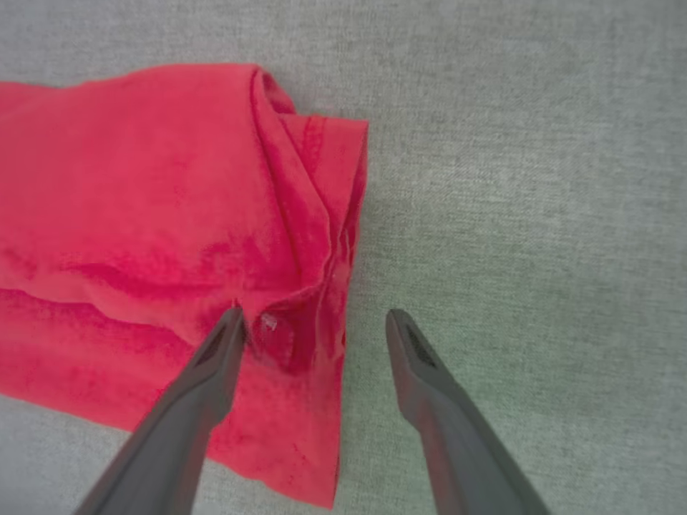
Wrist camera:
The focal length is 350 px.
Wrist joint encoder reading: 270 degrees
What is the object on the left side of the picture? It is a folded piece of red cloth.
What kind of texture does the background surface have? A fine woven, fabric-like texture
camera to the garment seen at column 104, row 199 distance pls about 12 centimeters
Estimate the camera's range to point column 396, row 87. about 12 centimeters
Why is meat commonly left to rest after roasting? Resting allows the juices to redistribute, so that the meat remains moist when it is carved.
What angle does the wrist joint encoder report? The wrist joint encoder reports an angle of 270 degrees.
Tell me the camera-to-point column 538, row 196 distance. about 12 centimeters
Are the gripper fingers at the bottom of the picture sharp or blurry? Blurry
